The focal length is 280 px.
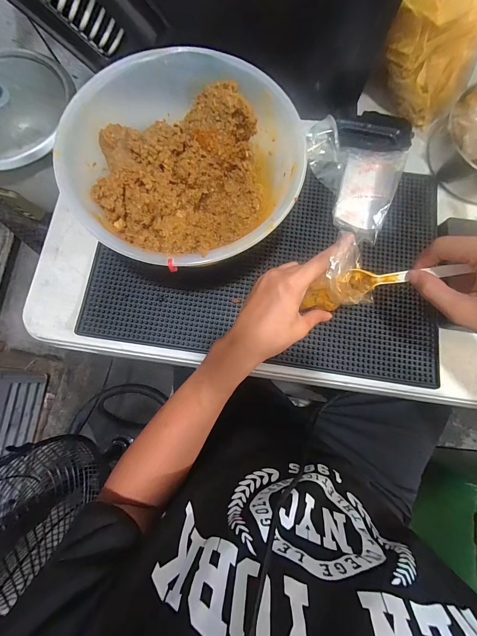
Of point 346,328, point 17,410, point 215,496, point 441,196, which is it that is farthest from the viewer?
point 17,410

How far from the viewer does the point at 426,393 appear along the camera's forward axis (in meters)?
0.337

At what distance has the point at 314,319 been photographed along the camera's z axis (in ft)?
1.059

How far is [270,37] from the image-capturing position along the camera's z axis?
1.202ft

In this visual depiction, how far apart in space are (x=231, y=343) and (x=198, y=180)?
0.215m

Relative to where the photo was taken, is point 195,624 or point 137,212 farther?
point 137,212

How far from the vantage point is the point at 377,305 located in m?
0.359

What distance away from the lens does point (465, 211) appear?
1.289 feet

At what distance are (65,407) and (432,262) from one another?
1.188 meters

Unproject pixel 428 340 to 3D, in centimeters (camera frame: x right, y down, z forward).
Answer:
(23.5, 2.7, 34.7)

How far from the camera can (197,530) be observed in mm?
252

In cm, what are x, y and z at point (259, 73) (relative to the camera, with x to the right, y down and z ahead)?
(2.2, -25.4, 29.2)

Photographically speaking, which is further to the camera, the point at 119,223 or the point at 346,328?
the point at 346,328

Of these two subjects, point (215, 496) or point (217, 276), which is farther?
point (217, 276)

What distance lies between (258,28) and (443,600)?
2.028 feet

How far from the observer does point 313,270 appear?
0.935ft

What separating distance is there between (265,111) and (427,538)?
1.038 metres

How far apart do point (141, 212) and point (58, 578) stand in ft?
1.057

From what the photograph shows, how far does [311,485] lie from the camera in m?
0.318

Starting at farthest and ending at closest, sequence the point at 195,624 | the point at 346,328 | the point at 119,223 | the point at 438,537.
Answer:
the point at 438,537, the point at 346,328, the point at 119,223, the point at 195,624

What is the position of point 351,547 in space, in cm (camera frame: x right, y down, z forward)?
(10.4, 21.3, 26.0)

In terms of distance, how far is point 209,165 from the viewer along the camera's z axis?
353 mm

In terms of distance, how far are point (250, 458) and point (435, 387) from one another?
244 mm
